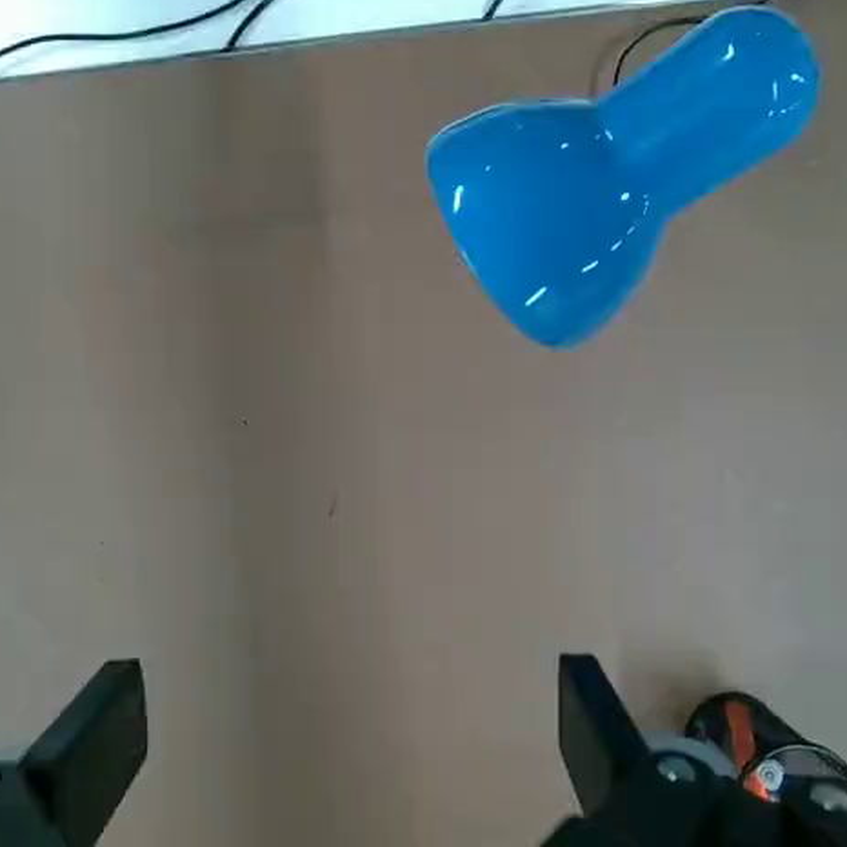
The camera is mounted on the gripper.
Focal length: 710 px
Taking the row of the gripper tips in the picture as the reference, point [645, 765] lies below it.
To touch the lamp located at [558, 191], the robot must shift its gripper 6.9 centimeters to the right, 12.4 centimeters up and 12.3 centimeters forward.
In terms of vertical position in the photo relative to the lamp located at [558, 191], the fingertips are further down.
